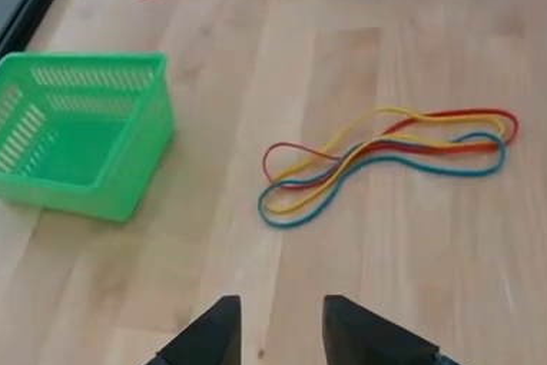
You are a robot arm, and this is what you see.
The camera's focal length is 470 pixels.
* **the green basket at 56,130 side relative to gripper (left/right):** left
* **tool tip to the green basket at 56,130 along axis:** 0.298 metres
